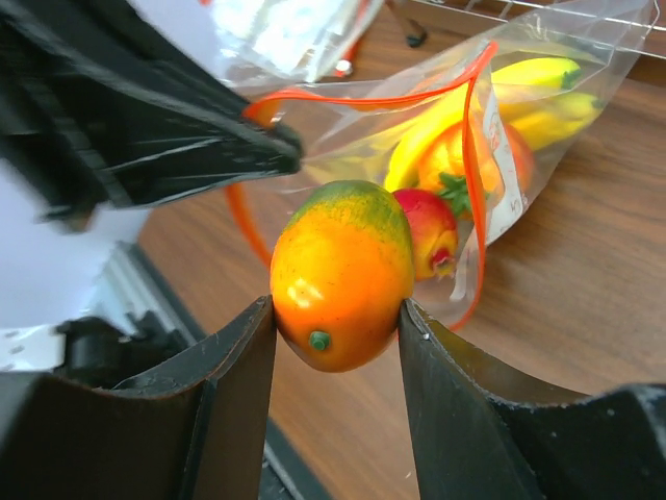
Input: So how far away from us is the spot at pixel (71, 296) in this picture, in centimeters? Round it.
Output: 71 cm.
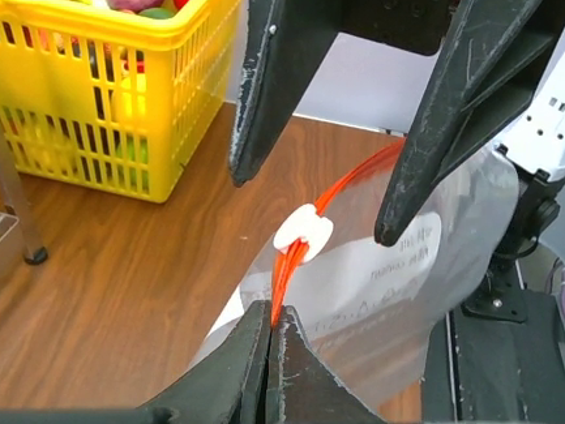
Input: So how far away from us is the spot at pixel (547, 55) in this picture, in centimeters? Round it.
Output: 16 cm.
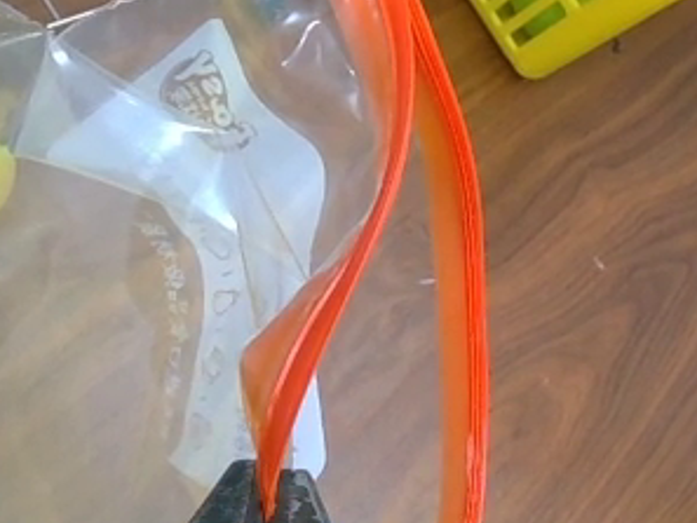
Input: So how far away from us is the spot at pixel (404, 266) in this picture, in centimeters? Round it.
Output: 44 cm.
